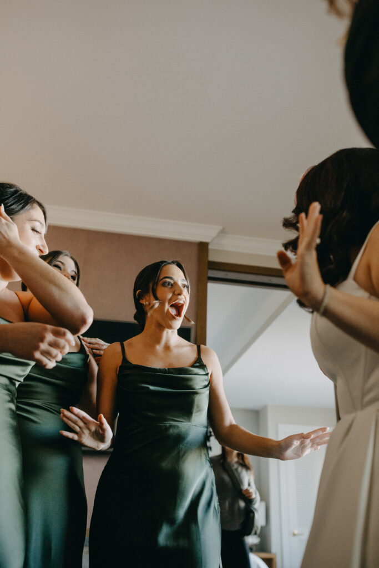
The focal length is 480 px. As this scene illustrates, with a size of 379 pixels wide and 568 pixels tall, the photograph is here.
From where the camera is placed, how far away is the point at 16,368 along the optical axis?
132cm

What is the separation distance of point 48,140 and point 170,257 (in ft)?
4.40

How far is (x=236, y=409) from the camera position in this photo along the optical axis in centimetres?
998

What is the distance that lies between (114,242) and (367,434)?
3267 mm

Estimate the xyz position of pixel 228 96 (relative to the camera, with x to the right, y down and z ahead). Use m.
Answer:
(0.22, -1.07, 2.76)

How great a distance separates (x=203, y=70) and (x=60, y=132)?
1.04 m

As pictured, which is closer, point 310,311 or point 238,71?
point 310,311

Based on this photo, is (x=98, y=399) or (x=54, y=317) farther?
(x=98, y=399)

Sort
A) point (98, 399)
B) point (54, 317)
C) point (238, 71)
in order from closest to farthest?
point (54, 317), point (98, 399), point (238, 71)

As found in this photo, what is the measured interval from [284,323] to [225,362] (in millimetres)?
1602

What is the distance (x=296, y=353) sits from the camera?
6703 mm

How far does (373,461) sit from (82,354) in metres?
1.04

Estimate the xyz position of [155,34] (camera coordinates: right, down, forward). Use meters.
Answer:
(-0.17, -1.23, 2.39)

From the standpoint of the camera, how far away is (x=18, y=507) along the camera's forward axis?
1220 millimetres

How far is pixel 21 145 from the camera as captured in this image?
323 cm

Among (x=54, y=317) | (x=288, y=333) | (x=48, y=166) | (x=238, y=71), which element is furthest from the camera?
(x=288, y=333)

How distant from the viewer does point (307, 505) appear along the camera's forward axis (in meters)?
8.91

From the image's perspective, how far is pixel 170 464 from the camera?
1522 mm

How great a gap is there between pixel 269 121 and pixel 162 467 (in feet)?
7.15

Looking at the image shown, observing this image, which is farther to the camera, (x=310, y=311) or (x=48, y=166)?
(x=48, y=166)

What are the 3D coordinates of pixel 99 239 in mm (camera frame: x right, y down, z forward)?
(-740, -361, 3967)

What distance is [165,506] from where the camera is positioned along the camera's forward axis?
1.46m

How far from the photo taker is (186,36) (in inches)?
94.7
